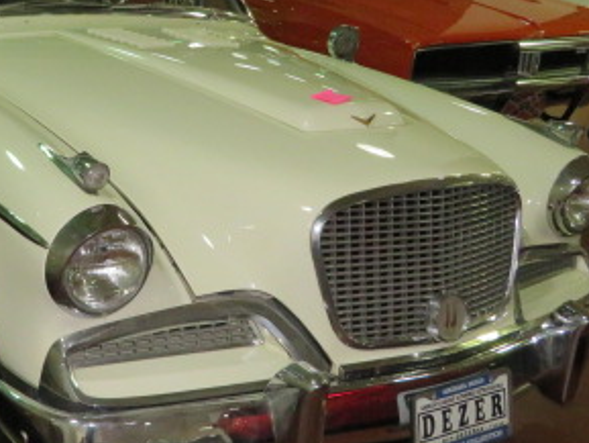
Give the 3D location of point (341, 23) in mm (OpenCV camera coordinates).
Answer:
(246, -1063, 4926)

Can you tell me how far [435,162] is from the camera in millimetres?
2290

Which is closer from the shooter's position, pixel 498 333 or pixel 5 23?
pixel 498 333

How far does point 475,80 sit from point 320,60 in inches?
72.0

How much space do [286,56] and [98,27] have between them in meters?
0.68

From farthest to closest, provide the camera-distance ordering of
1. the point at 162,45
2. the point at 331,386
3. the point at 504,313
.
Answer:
1. the point at 162,45
2. the point at 504,313
3. the point at 331,386

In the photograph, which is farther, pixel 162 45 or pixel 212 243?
pixel 162 45

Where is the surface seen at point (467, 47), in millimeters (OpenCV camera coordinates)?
(890, -904, 4870)

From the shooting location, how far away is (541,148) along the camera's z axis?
9.24 ft

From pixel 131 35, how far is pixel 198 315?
4.57ft

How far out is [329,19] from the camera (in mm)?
4980

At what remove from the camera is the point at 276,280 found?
2.05 m

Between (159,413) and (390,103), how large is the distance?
1.23m

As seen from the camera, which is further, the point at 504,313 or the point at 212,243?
the point at 504,313

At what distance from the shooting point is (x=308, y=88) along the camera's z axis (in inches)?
105

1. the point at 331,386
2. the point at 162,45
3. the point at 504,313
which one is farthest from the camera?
the point at 162,45

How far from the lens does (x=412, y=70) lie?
183 inches

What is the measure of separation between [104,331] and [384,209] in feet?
2.33

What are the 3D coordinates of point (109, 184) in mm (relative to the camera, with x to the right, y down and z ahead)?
(-433, -85, 2086)

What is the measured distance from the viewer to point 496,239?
2424 mm

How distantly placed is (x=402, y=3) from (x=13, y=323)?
381 centimetres

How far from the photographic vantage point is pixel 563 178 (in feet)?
8.86

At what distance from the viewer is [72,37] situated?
2988 mm
